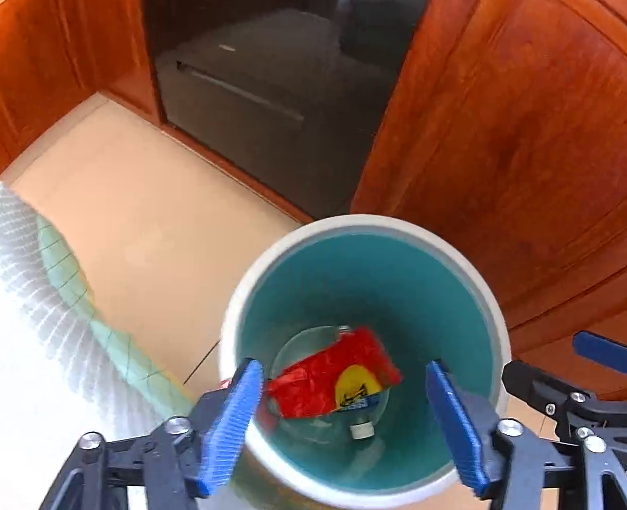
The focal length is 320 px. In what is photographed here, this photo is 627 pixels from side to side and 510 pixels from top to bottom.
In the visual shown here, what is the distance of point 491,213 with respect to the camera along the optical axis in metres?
0.37

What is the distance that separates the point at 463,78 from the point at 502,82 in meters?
0.04

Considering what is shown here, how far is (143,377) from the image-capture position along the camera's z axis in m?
0.26

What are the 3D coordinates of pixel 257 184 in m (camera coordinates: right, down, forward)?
(-0.130, -0.163, 0.707)

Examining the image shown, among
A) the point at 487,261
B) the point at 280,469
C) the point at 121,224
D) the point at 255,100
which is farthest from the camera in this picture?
the point at 121,224

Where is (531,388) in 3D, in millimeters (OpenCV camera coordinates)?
(96, 57, 106)

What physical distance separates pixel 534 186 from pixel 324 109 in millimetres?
300

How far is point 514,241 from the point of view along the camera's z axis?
14.49 inches

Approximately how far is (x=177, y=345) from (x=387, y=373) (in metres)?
0.48

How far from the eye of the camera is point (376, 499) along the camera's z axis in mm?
164

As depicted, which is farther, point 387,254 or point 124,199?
point 124,199

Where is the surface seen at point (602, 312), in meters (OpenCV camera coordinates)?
(0.420, 0.072, 0.312)

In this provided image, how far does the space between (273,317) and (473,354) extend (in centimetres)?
20.2

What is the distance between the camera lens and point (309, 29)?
1.094ft

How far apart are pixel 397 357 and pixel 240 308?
28.0 cm

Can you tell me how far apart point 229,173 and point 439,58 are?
56.5 centimetres

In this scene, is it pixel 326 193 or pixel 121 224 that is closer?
pixel 326 193

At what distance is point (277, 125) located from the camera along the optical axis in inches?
20.42

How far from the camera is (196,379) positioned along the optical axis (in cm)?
58.3

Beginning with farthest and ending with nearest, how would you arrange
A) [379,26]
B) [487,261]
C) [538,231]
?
1. [487,261]
2. [538,231]
3. [379,26]

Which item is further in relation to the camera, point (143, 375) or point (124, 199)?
point (124, 199)

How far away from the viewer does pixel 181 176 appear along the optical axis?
80.9 cm

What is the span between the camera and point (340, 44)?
0.33 meters
